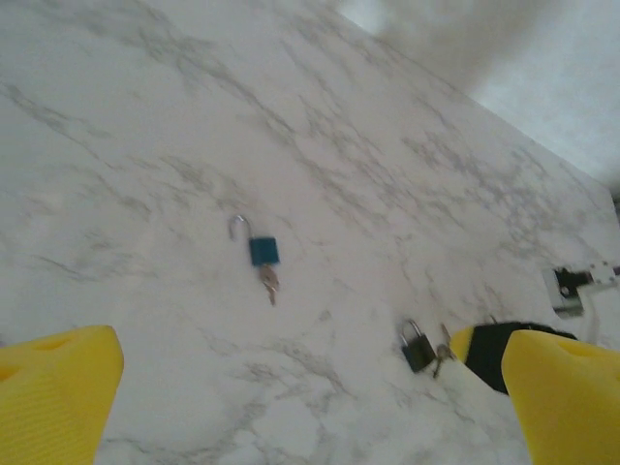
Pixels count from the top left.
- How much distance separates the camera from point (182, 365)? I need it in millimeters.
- About 282 millimeters.
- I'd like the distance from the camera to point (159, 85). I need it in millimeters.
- About 357 millimeters.
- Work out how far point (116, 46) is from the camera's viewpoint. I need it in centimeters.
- About 35.0 centimeters.
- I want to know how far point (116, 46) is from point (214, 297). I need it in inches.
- About 9.9 inches.
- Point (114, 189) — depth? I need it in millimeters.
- About 303 millimeters.
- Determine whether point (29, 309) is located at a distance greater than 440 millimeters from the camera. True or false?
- False.
